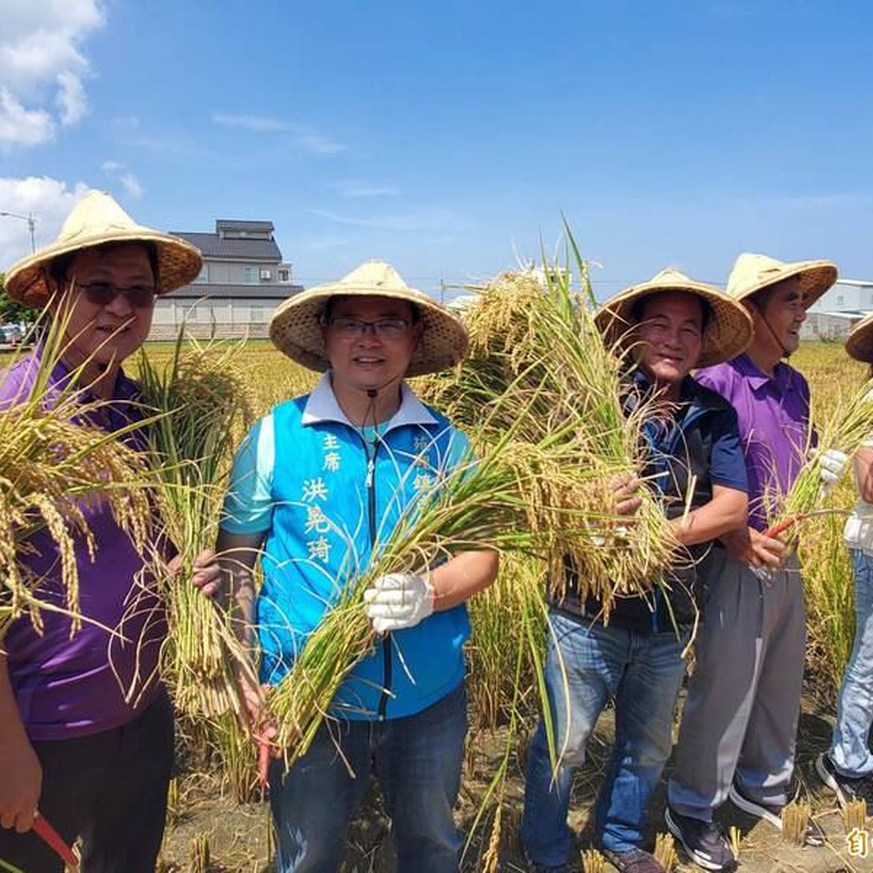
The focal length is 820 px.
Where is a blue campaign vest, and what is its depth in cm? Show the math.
Position in the image: (342, 547)
Edges: (307, 396), (377, 719)
Size in the image = sqrt((377 - 307)**2 + (719 - 396)**2) = 330 px
Real size ~ 66.4 cm
Distance = focal length * real size / size in the image = 820 * 66.4 / 330 = 165.0 cm
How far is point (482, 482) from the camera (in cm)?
156.2
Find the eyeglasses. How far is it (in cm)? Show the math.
Position in the image: (376, 326)
Edges: (329, 325), (409, 326)
Size in the image = sqrt((409 - 329)**2 + (326 - 325)**2) = 80 px
Real size ~ 16.5 cm
Distance = focal length * real size / size in the image = 820 * 16.5 / 80 = 169.1 cm
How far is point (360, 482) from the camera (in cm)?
164.8
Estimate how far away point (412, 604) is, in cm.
150.9
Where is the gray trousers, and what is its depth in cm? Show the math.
Position in the image: (744, 690)
Edges: (712, 818), (767, 573)
Size in the image = sqrt((767 - 712)**2 + (818 - 573)**2) = 251 px
Real size ~ 68.4 cm
Distance = focal length * real size / size in the image = 820 * 68.4 / 251 = 223.5 cm
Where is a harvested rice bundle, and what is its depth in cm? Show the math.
Position in the image: (192, 509)
Edges: (181, 335), (198, 716)
Size in the image = sqrt((198 - 181)**2 + (716 - 335)**2) = 381 px
Real size ~ 76.8 cm
Distance = focal length * real size / size in the image = 820 * 76.8 / 381 = 165.3 cm
